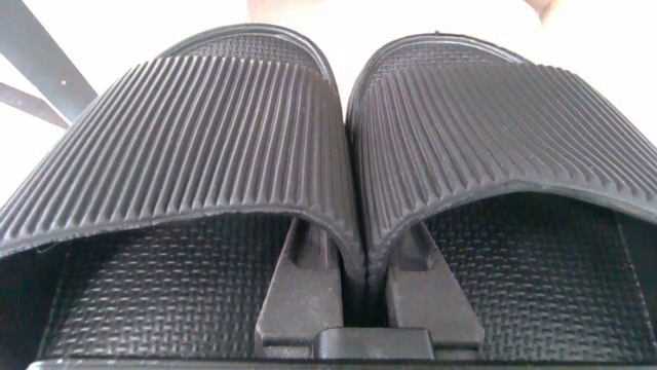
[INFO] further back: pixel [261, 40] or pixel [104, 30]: pixel [104, 30]
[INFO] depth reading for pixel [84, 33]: 0.40 m
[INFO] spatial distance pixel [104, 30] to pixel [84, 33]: 0.04 m
